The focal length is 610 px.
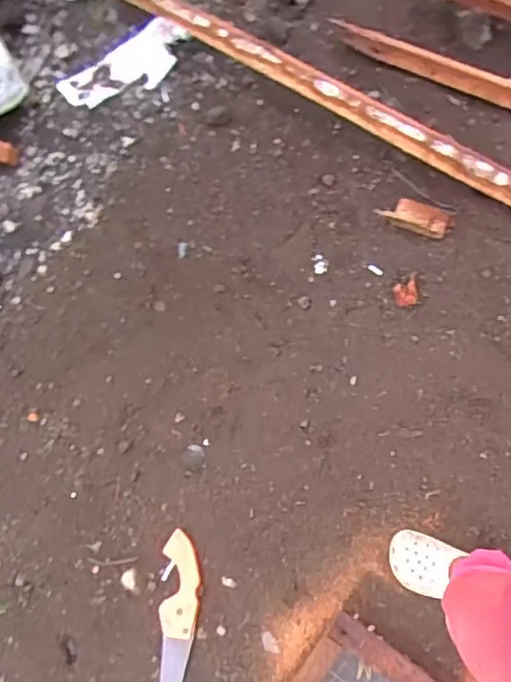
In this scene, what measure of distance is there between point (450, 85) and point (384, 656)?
129.3 cm

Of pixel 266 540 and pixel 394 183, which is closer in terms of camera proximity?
pixel 266 540

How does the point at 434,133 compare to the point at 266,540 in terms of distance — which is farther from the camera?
the point at 434,133

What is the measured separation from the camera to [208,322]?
1.41 m

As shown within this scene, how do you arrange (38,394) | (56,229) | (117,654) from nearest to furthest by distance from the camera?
1. (117,654)
2. (38,394)
3. (56,229)

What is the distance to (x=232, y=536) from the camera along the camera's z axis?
4.040ft

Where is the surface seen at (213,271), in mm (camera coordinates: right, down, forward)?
(-89, -153, 1451)

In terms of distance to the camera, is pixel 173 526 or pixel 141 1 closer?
pixel 173 526

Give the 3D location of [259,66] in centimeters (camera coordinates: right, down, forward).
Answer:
(2.0, -63.2, 149.1)

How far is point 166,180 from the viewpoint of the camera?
5.060 ft

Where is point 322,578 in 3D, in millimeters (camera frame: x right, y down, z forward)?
(139, 483, 1180)

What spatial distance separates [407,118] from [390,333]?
1.596ft

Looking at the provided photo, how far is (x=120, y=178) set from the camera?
1.55m

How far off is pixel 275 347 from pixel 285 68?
0.65 metres

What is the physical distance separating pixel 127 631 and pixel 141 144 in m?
1.13

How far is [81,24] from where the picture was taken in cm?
163.6

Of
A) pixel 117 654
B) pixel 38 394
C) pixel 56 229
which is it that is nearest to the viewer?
pixel 117 654

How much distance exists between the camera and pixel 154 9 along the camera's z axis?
5.106 ft

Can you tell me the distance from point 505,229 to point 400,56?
20.31 inches

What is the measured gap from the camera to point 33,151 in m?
1.58

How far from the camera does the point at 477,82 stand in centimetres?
143.5

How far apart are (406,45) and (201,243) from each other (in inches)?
26.88

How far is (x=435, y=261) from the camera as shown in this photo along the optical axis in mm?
1360
